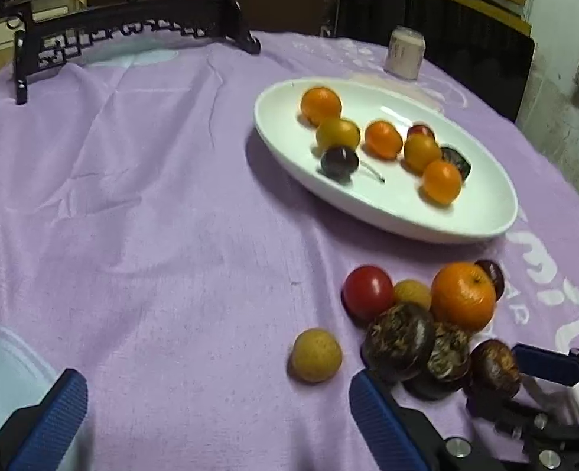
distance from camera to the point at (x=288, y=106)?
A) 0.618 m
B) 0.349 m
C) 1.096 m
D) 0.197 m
B
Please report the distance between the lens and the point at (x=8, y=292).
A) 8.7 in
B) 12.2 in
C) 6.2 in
C
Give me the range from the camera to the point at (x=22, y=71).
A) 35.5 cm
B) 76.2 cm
A
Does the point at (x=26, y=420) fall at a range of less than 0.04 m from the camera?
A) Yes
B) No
B
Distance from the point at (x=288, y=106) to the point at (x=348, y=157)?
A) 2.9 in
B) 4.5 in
B
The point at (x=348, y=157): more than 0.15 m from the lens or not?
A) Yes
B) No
A
